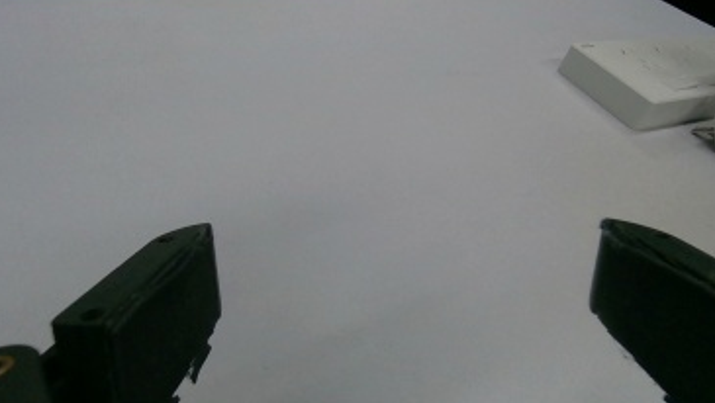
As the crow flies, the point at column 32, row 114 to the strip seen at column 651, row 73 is 41 centimetres.
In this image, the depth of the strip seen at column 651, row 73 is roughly 33 centimetres.
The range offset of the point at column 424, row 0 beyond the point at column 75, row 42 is 15 centimetres.
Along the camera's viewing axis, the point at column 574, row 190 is 25 centimetres out.
